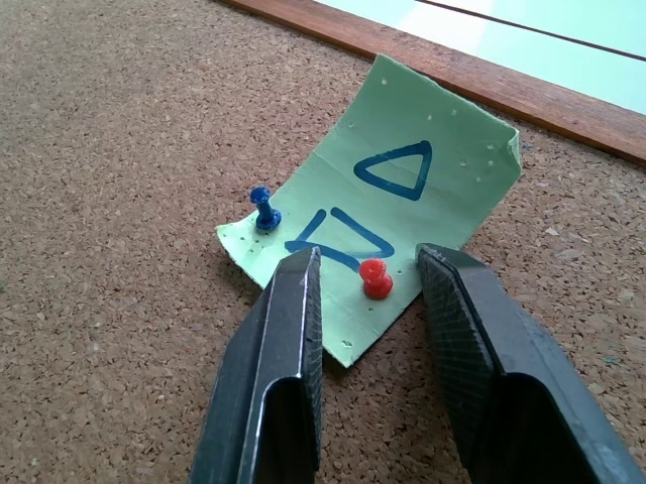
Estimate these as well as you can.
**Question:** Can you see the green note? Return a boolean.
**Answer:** True

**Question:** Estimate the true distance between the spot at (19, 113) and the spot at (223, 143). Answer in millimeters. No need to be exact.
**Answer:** 94 millimetres

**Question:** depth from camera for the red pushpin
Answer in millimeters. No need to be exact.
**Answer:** 99 millimetres

